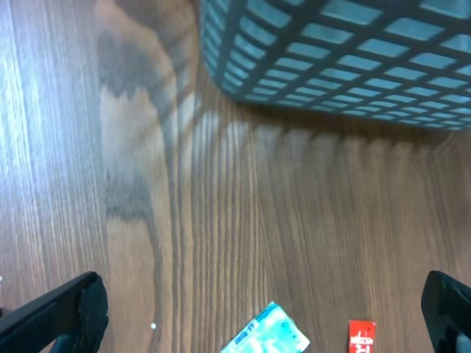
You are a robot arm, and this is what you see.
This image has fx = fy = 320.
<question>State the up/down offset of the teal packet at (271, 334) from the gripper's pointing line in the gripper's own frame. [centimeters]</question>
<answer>The up/down move of the end effector in its own frame that lines it up with the teal packet at (271, 334) is 20 cm down.</answer>
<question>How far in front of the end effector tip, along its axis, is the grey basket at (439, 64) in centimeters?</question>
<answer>In the gripper's forward direction, the gap from the tips to the grey basket at (439, 64) measures 13 cm.</answer>
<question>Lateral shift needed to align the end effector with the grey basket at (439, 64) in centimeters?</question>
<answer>To line the gripper up with the grey basket at (439, 64), it needs to move 11 cm right.</answer>
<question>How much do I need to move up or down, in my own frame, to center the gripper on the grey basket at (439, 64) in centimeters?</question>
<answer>In the eye-in-hand camera, the up/down gap between the gripper's aim and the grey basket at (439, 64) is 5 cm up.</answer>
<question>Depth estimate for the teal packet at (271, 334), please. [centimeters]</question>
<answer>The distance from the camera to the teal packet at (271, 334) is 31 cm.</answer>
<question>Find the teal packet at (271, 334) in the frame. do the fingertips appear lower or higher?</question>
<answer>In the frame, the fingertips appear higher than the teal packet at (271, 334).</answer>
